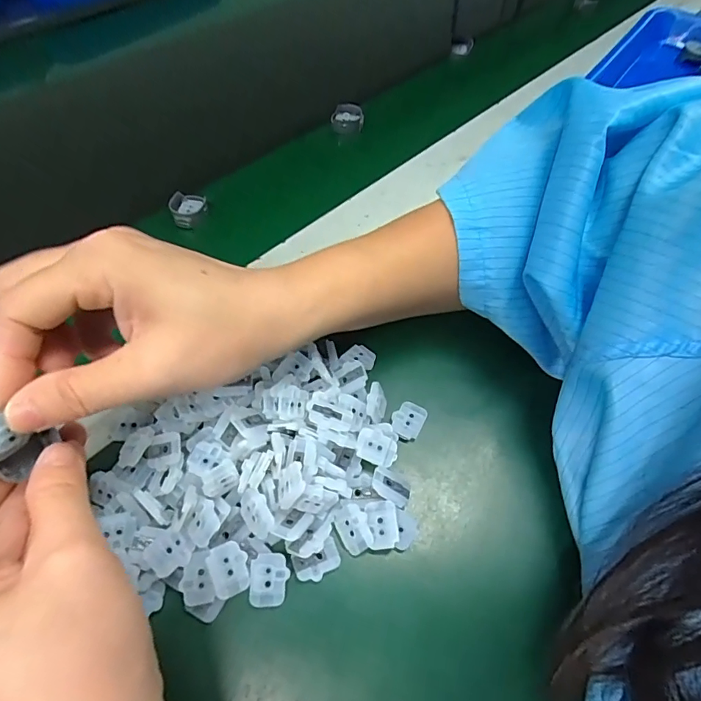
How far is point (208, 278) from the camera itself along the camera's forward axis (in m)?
0.183

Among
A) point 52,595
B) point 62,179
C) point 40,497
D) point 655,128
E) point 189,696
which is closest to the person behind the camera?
point 52,595

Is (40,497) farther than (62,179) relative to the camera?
No

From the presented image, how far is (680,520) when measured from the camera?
157mm

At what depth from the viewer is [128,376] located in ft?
0.556

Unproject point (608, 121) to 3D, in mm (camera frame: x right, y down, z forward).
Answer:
(117, -104, 208)

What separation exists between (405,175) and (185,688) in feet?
1.160

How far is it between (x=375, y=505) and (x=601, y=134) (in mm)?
202

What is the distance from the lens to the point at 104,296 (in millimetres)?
168

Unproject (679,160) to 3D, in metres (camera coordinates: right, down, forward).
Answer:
(0.145, -0.084, 0.204)

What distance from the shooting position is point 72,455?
18.5 cm

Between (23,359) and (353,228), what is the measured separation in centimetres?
23.1

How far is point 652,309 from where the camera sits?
0.198 metres

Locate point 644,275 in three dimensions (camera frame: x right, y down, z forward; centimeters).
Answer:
(12.7, -3.3, 19.9)

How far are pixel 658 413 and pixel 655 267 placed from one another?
6.2 centimetres

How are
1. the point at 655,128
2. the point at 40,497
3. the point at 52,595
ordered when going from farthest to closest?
the point at 655,128, the point at 40,497, the point at 52,595

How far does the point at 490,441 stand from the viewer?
27.9cm

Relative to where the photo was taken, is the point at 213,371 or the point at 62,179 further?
the point at 62,179

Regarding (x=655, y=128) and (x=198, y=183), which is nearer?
(x=655, y=128)

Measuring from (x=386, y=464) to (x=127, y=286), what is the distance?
0.148 metres

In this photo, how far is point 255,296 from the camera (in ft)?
0.629

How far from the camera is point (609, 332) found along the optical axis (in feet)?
0.673

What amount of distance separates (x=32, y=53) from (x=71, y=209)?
0.898 ft
